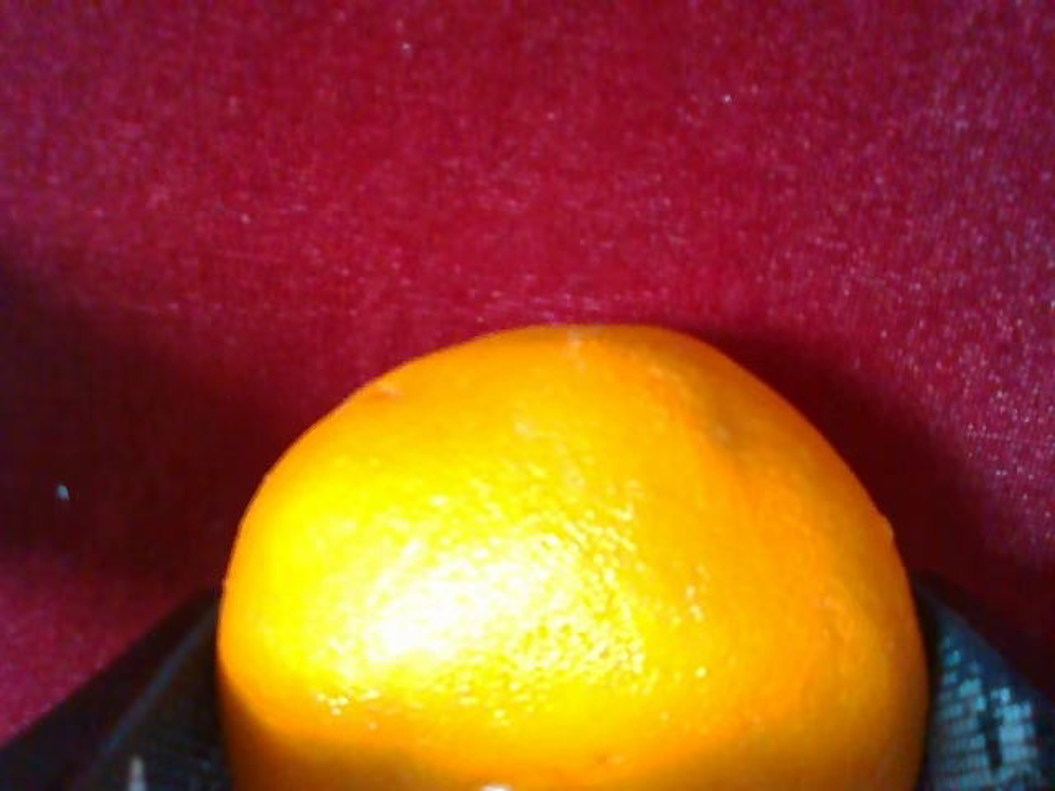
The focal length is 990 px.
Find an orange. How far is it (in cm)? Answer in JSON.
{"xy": [569, 561], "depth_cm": 8.6}
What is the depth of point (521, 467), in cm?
8.9
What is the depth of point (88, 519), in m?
0.153
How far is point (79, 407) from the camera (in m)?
0.148
